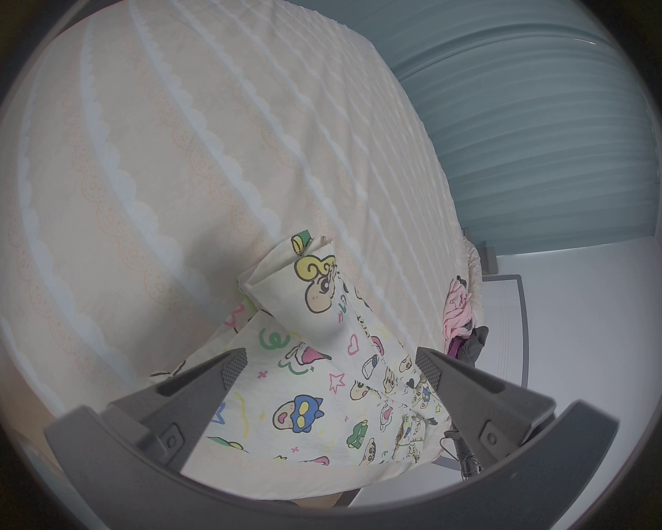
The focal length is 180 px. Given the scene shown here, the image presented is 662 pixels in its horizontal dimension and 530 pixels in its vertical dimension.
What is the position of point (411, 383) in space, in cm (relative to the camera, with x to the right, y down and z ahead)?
(17.1, 24.8, 31.2)

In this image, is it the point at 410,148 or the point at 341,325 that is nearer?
the point at 341,325

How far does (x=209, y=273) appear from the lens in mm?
112

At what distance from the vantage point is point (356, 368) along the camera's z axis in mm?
171

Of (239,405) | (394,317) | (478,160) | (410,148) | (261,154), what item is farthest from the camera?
(478,160)

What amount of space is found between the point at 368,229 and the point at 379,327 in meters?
0.14

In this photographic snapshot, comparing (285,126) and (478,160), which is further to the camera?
(478,160)

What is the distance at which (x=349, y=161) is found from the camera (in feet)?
0.78

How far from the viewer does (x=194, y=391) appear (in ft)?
0.15

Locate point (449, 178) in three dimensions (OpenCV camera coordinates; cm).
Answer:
(92.2, -66.9, 113.9)

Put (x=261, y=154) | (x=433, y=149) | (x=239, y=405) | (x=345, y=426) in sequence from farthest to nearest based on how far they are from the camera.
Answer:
(x=433, y=149), (x=345, y=426), (x=261, y=154), (x=239, y=405)

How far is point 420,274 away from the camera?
0.39 meters

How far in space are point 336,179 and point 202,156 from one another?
153 mm

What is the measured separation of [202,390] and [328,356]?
4.11 inches

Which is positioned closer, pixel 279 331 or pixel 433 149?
pixel 279 331

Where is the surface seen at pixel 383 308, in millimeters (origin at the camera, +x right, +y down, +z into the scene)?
(80, 66, 259)

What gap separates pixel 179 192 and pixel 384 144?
1.291ft

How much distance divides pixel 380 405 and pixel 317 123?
1.350 ft

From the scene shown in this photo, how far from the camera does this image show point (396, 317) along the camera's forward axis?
0.29 meters

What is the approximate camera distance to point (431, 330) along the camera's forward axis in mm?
423

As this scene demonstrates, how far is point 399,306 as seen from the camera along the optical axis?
0.978ft

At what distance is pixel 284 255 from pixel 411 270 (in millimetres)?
297

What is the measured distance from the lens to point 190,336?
9.7cm
